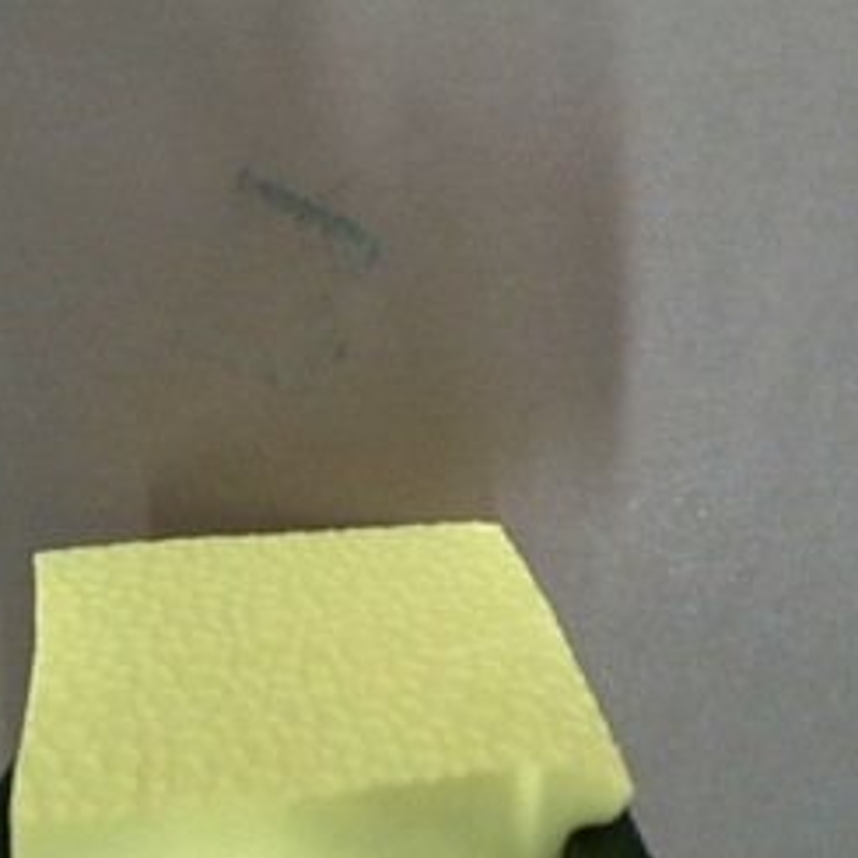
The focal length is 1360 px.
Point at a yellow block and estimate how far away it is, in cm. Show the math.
Pixel: (313, 758)
Edge pixels: (15, 847), (558, 847)
Size in pixels = 558 - 15 = 543 px
True size ~ 4.9 cm
Distance from the camera = focal length * true size / size in pixels = 1360 * 4.9 / 543 = 12.3 cm
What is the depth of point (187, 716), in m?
0.131
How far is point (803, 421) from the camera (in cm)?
17.7
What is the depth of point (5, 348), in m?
0.174
